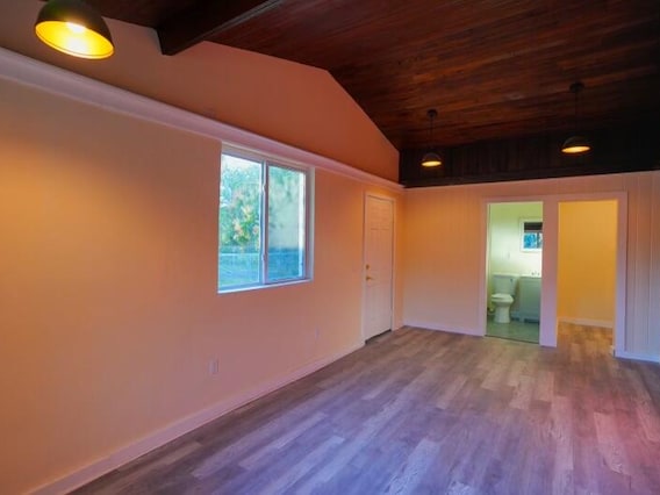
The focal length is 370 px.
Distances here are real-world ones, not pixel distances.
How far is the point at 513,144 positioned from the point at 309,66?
3.18 m

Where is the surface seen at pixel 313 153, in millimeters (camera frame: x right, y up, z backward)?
(-187, 1003, -3923)

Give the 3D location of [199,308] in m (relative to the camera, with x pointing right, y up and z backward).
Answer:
(-1.03, -0.48, -2.82)

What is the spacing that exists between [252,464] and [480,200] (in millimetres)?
4855

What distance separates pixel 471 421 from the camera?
3.04m

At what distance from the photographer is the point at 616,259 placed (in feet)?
16.0

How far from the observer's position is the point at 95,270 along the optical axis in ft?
7.18

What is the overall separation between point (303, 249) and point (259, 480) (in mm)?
2349

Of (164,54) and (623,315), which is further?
(623,315)

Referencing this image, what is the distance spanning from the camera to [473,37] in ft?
11.4

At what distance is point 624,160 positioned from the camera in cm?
471

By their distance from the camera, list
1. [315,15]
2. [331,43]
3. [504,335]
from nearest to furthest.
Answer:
1. [315,15]
2. [331,43]
3. [504,335]

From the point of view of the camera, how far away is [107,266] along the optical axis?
7.38 ft

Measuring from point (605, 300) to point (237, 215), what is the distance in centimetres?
648

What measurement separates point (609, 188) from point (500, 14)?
9.95ft

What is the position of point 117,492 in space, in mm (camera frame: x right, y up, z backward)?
(-1227, -1413, -2064)

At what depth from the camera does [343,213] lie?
462 centimetres

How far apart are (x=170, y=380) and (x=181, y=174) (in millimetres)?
1511

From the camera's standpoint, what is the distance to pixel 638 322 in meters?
4.76

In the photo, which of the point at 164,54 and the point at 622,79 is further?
the point at 622,79

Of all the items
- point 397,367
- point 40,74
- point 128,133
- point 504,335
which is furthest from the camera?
point 504,335

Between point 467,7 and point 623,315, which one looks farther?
point 623,315

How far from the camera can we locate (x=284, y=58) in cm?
366
